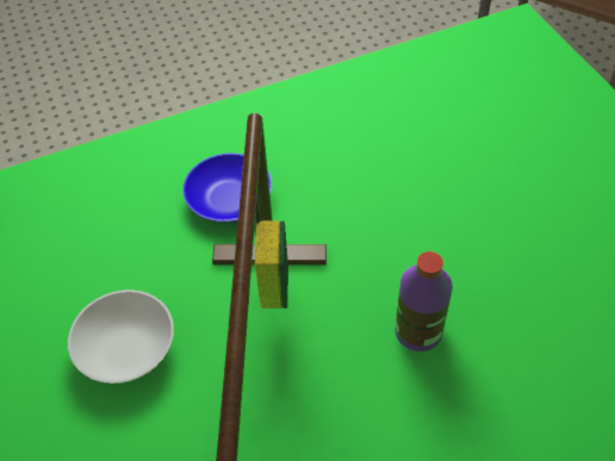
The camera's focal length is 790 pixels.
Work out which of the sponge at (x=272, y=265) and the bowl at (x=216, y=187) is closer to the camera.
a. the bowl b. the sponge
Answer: b
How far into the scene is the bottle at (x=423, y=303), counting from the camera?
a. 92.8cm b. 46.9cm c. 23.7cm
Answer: a
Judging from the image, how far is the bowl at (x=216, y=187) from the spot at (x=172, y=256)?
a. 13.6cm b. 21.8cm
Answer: a
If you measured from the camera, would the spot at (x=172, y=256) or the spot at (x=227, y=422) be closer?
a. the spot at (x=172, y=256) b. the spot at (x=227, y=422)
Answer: b
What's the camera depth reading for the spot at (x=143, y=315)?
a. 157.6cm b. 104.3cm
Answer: b
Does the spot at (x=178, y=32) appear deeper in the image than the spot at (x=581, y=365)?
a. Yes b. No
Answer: a
